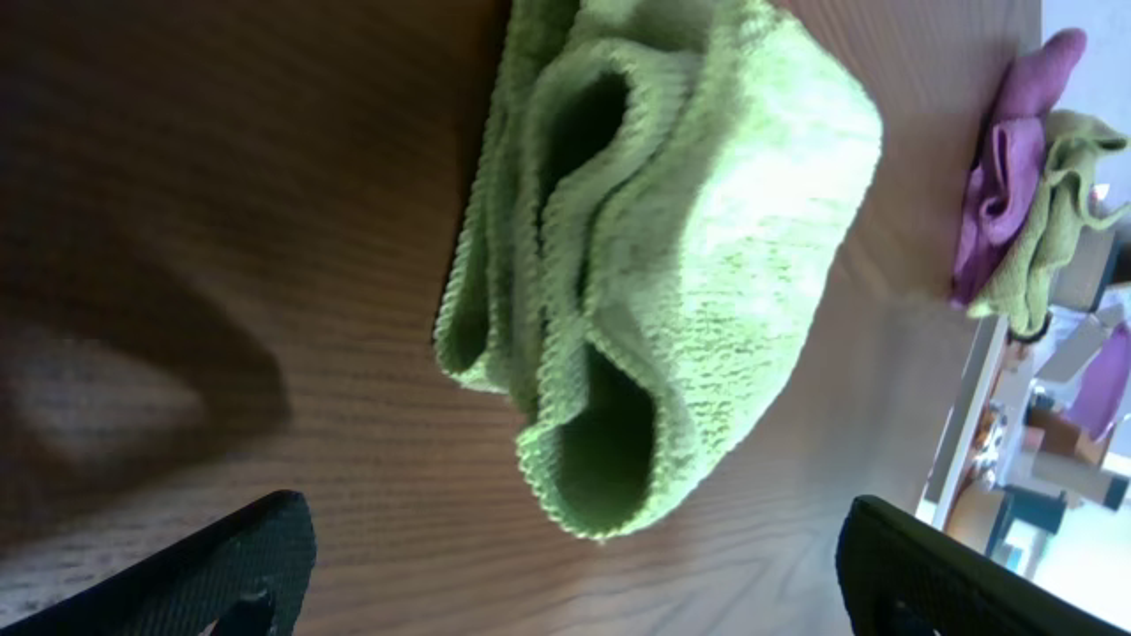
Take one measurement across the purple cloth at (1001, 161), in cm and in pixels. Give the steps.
Real size ≈ 5.2 cm
Opposite edges: (979, 154), (1037, 174)
Size in pixels = √((1037 − 979)² + (174 − 154)²) = 61 px
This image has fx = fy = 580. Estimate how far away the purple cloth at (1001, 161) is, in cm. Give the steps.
Depth = focal length × real size / size in pixels = 580 × 5.2 / 61 = 49.4 cm
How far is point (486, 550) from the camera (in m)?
0.166
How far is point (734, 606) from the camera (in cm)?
35.2
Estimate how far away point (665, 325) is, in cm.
13.6
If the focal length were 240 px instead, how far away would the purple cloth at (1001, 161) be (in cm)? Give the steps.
Depth = focal length × real size / size in pixels = 240 × 5.2 / 61 = 20.5 cm
